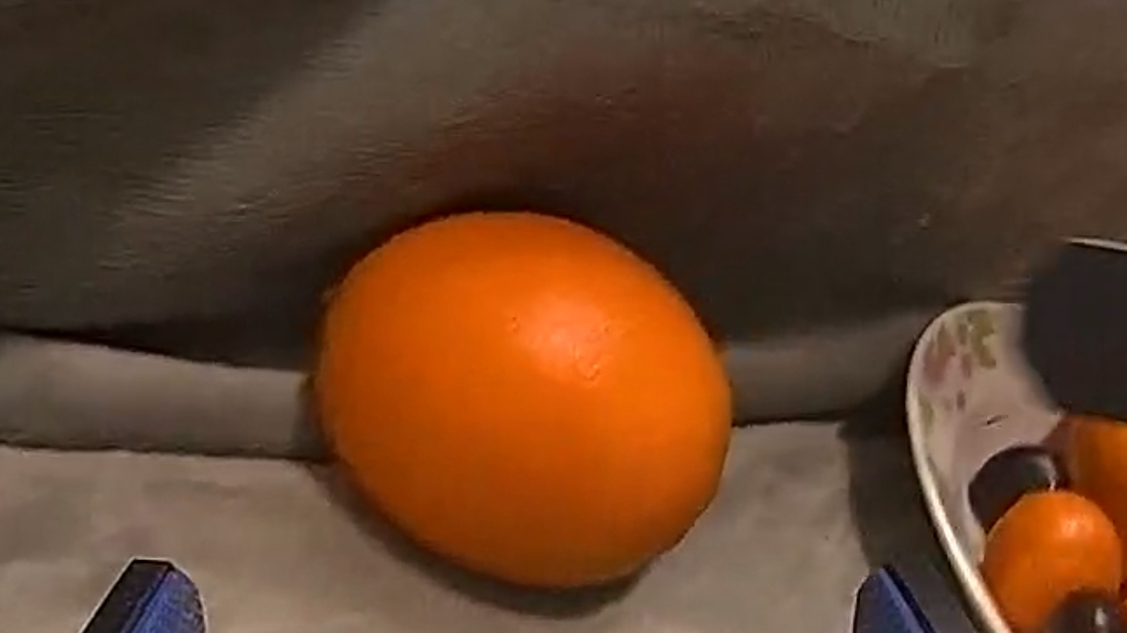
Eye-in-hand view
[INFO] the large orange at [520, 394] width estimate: 7.3 cm
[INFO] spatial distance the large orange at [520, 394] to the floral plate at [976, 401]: 16.6 cm
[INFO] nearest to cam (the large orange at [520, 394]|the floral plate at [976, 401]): the large orange
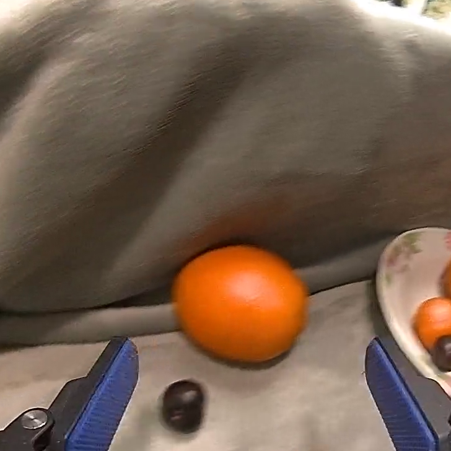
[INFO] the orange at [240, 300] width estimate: 7.3 cm
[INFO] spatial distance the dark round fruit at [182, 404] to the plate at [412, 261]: 20.9 cm
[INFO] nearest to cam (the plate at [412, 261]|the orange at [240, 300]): the orange
